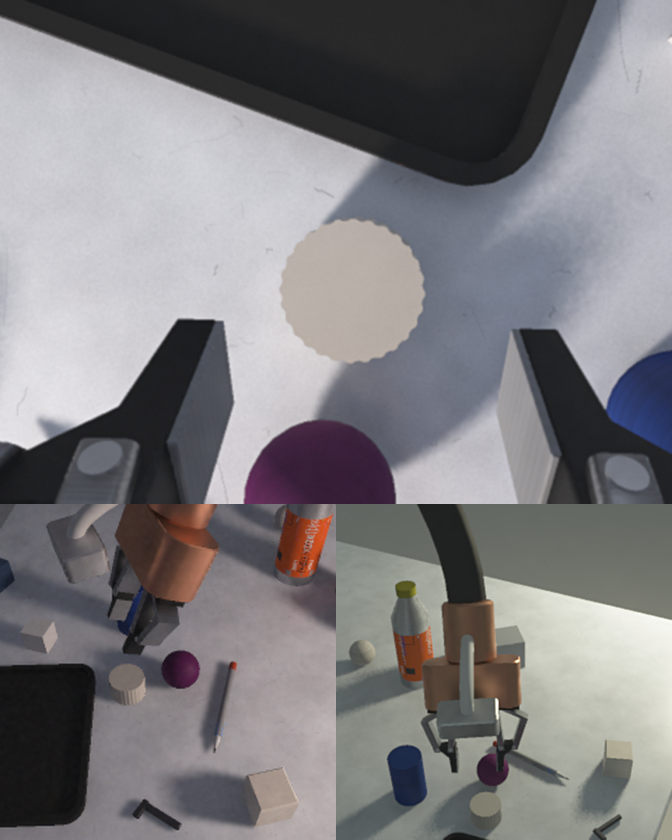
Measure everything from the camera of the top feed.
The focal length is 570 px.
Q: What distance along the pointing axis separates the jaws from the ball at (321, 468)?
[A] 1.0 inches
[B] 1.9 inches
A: A
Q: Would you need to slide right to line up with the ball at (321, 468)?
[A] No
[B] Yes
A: A
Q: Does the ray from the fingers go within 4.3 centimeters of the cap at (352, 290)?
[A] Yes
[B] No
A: A
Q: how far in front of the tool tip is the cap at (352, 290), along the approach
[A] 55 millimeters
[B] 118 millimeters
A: A
